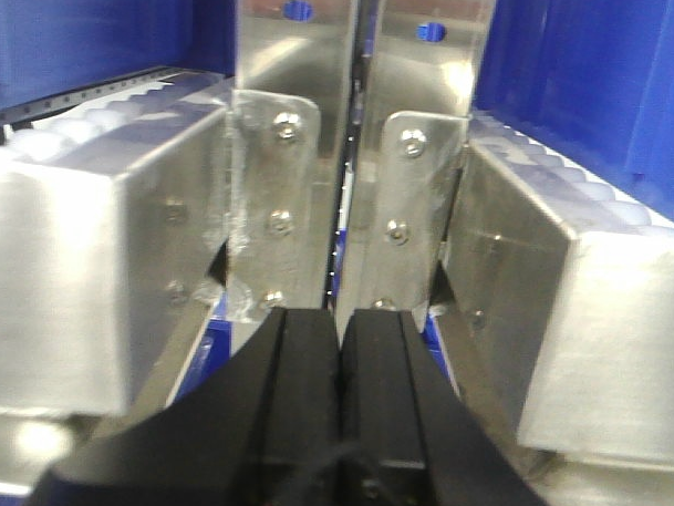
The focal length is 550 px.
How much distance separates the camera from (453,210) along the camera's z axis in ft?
0.86

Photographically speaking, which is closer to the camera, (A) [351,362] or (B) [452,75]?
(A) [351,362]

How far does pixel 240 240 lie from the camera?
0.27 metres

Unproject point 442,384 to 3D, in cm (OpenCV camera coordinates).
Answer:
(1.6, 1.9, 8.2)

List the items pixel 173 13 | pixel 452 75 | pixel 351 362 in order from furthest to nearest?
1. pixel 173 13
2. pixel 452 75
3. pixel 351 362

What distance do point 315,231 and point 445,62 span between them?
0.10 meters

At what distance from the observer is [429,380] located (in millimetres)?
83

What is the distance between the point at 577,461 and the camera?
11.4cm

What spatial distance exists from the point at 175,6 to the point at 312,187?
0.980 ft

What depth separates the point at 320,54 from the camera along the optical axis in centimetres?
23.3

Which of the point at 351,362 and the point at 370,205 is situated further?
the point at 370,205

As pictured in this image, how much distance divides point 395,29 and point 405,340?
17.5 centimetres

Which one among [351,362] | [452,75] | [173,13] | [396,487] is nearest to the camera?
[396,487]

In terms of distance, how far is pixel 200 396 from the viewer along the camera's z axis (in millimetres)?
73

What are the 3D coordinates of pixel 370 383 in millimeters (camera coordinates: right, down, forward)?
(5, 19, 79)

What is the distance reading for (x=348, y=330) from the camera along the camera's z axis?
0.320ft

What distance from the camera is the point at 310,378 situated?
83 millimetres

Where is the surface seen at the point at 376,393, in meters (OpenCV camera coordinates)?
(0.006, 0.020, 0.077)

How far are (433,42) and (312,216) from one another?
96mm

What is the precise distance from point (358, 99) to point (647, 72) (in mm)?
132

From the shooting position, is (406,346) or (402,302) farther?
(402,302)

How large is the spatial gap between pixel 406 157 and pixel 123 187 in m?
0.16

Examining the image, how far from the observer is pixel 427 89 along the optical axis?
23.6cm
